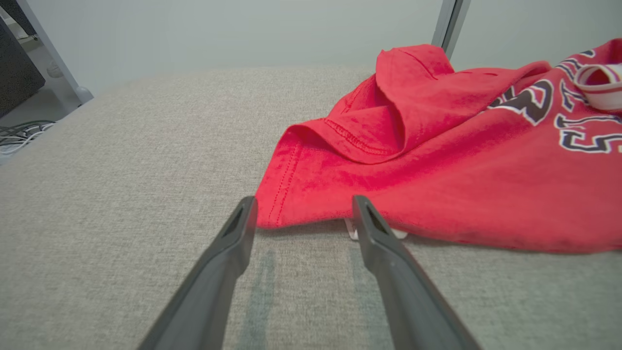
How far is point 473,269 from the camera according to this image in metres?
0.12

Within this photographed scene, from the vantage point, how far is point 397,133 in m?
0.17

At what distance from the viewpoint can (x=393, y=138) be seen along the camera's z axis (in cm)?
17.0

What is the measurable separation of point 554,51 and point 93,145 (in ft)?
2.99

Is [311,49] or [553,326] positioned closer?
[553,326]

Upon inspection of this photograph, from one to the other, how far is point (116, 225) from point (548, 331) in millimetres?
236

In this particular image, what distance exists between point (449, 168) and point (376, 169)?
4.9 centimetres

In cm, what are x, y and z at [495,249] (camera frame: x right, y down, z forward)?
(9.9, 4.2, 12.3)

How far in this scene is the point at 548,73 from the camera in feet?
0.65

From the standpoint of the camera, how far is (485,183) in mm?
141

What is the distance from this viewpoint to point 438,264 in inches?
4.74

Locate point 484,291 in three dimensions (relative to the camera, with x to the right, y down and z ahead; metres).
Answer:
(0.084, 0.058, 0.111)

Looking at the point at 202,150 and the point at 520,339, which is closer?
the point at 520,339

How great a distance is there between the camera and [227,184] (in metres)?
0.17

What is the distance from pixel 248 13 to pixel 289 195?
0.52 m

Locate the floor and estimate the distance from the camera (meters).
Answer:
(50, 104), 1.128 meters

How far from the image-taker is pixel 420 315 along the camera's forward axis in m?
0.06

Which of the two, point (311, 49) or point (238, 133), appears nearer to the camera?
point (238, 133)
